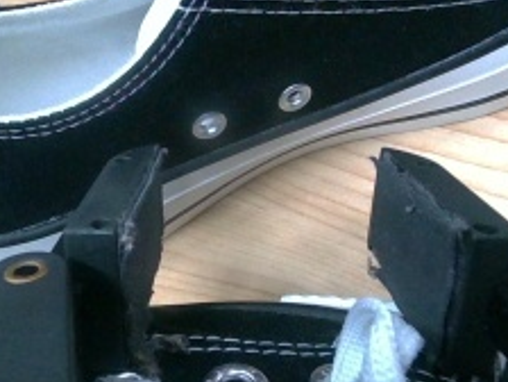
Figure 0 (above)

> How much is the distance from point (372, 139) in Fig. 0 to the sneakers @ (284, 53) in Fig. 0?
60 millimeters.
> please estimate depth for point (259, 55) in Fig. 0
108 millimeters.
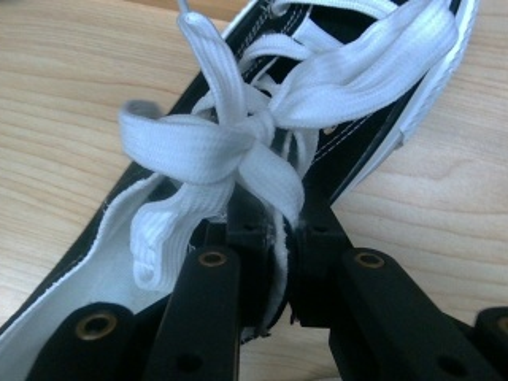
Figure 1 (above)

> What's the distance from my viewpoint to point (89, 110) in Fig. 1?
180 millimeters.
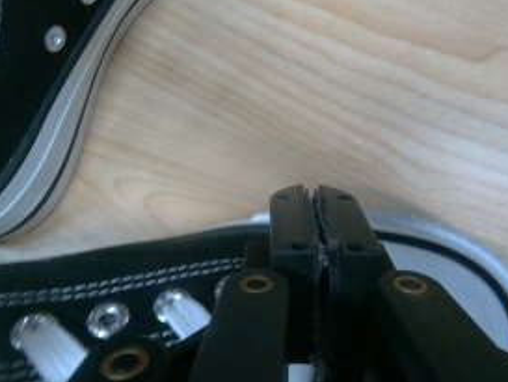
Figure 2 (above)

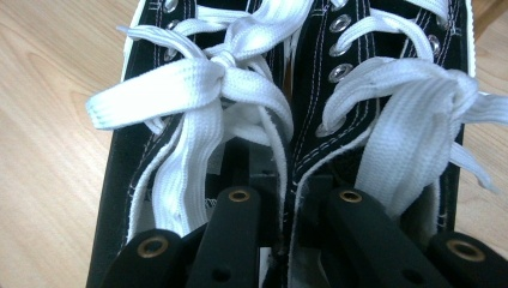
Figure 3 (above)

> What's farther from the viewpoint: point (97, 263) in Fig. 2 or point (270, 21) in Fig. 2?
Point (270, 21) in Fig. 2.
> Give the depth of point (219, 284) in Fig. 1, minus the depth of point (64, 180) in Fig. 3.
-129 millimeters.
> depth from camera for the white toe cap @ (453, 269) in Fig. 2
152 millimeters.
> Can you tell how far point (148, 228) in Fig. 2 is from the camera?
171 millimeters.
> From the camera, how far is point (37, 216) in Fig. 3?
189 millimeters.
